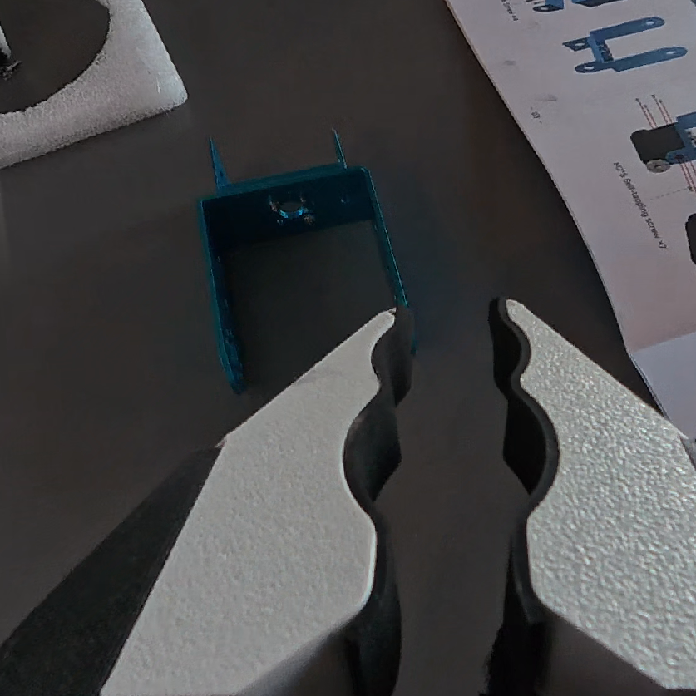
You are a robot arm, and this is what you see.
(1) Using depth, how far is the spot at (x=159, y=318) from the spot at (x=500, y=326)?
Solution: 144 mm
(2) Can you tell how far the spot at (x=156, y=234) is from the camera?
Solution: 255 mm
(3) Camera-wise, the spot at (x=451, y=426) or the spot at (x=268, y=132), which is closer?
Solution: the spot at (x=451, y=426)
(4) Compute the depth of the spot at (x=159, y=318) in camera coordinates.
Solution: 238 mm
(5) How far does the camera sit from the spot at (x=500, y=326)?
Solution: 125 mm
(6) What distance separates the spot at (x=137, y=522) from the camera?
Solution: 88 mm
